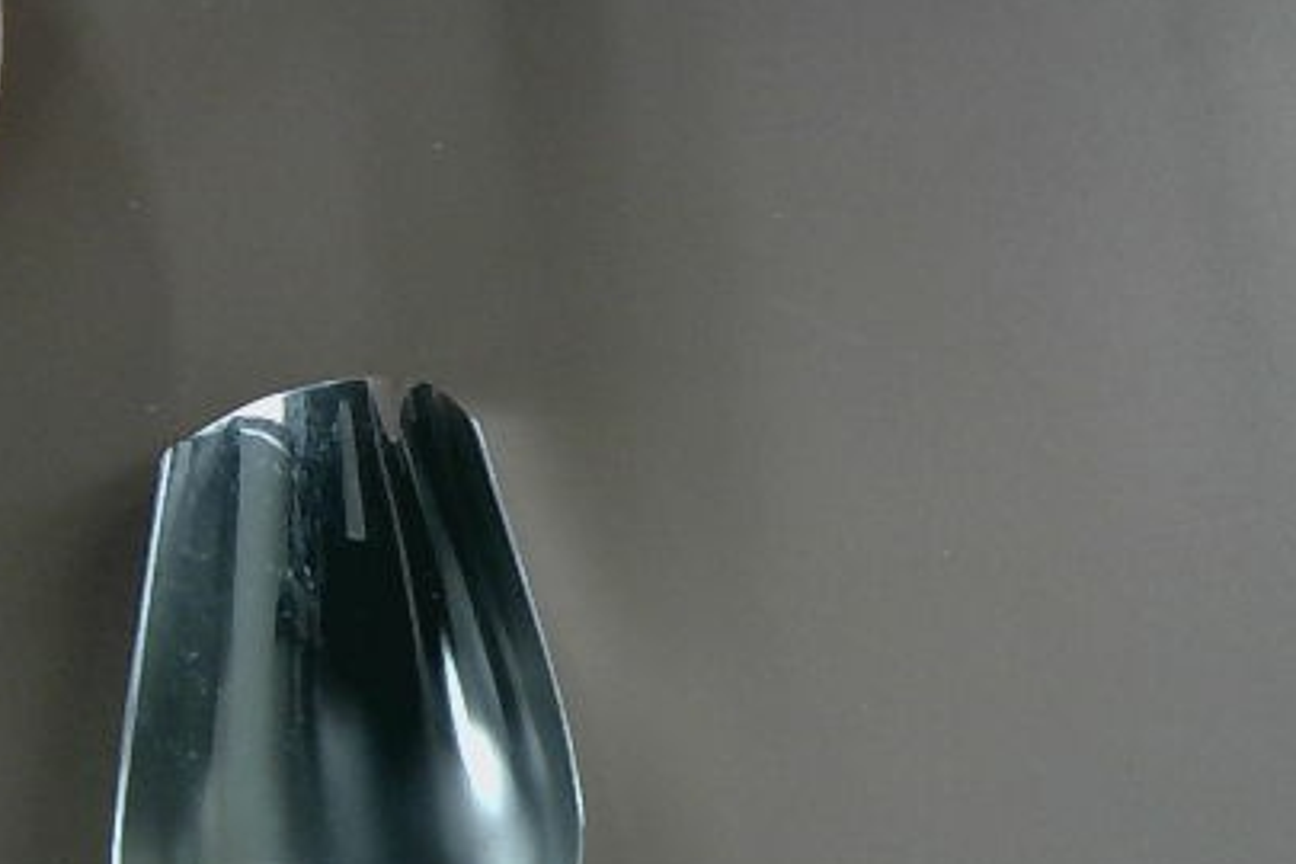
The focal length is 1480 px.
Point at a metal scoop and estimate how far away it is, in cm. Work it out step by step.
Position in the image: (347, 811)
Edges: (121, 751), (577, 789)
Span in pixels = sqrt((577 - 121)^2 + (789 - 751)^2) = 458 px
Real span: about 9.5 cm
Depth = focal length * real span / span in pixels = 1480 * 9.5 / 458 = 30.7 cm
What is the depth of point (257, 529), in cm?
31.7
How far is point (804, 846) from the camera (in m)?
0.337
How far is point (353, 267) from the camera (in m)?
0.339
